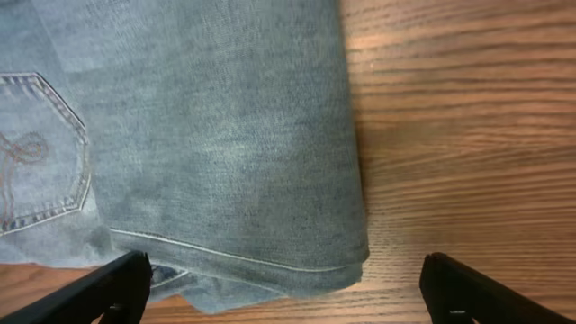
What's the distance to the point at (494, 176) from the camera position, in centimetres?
about 16.9 centimetres

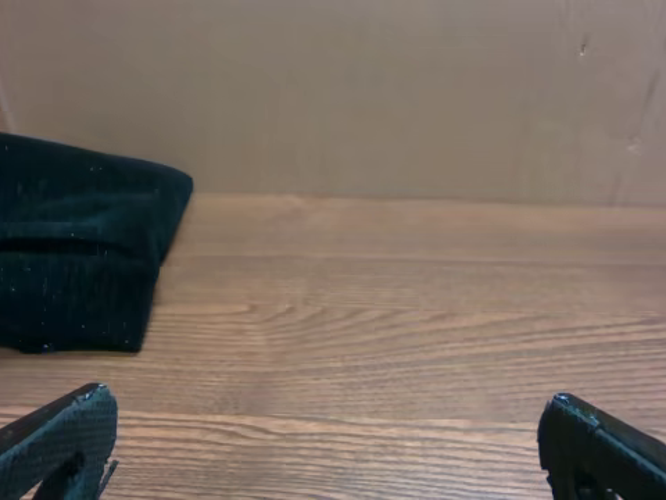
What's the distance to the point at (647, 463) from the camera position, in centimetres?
about 6.5 centimetres

